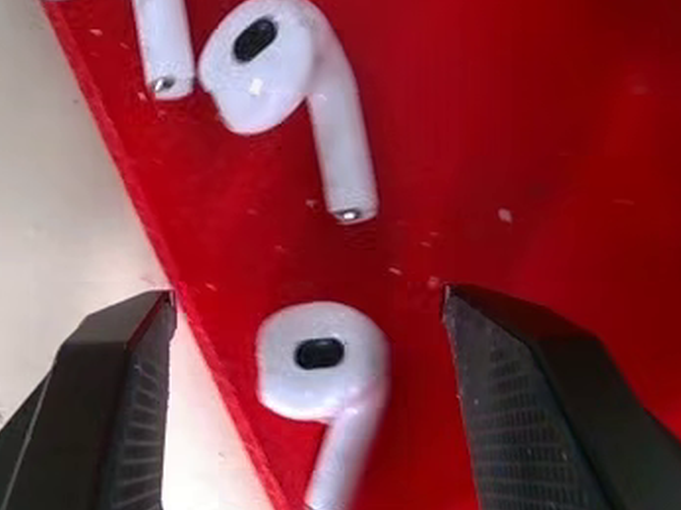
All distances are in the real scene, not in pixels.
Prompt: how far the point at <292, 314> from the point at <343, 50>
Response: 43 millimeters

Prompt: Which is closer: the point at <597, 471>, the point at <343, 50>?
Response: The point at <597, 471>

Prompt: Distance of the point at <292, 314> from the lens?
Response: 113 millimeters

